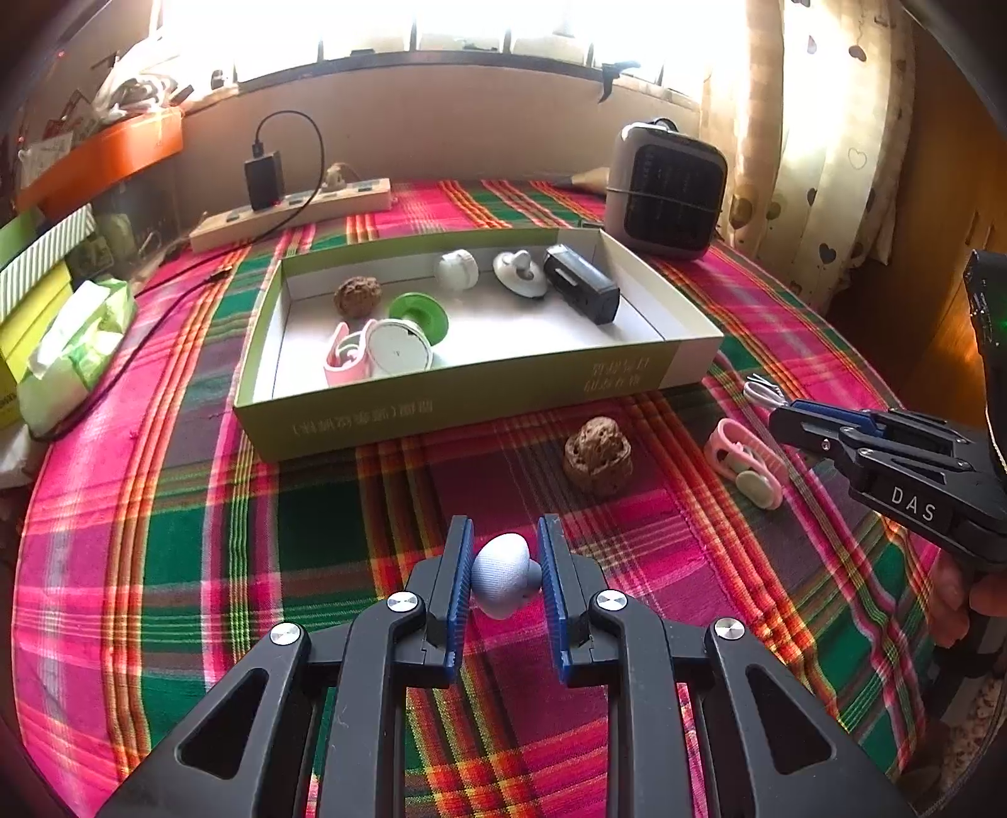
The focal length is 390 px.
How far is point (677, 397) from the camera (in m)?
0.201
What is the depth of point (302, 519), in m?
0.137
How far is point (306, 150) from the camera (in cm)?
40.8
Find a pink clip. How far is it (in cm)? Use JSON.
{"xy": [746, 463], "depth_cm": 15.5}
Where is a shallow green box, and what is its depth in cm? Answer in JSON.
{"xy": [441, 403], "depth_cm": 15.7}
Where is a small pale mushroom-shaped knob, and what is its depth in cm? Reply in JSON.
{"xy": [501, 579], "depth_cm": 10.2}
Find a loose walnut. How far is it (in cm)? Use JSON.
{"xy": [596, 455], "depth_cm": 13.9}
